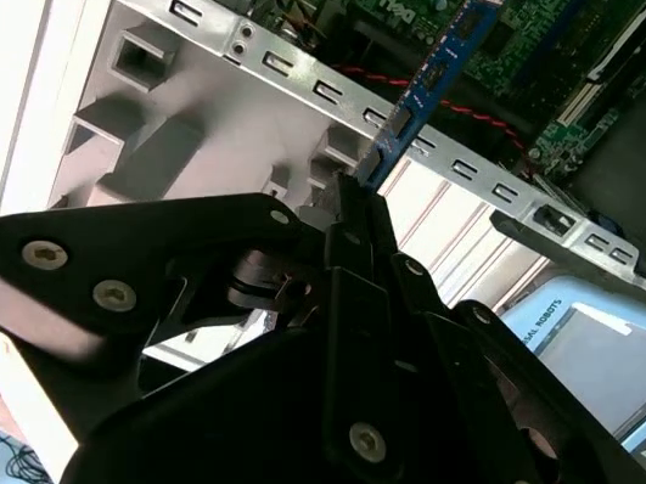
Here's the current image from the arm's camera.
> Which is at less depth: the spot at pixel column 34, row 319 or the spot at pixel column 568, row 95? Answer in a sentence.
The spot at pixel column 34, row 319 is closest.
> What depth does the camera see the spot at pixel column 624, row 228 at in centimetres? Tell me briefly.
Approximately 31 cm.
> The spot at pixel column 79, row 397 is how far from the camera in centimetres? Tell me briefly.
About 7 cm.
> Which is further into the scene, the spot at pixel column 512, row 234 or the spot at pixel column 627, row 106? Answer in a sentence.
It's the spot at pixel column 627, row 106.
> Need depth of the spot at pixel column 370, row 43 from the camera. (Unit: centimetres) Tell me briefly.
Somewhere near 19 cm.
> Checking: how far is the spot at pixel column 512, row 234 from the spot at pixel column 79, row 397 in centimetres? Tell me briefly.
Somewhere around 24 cm.
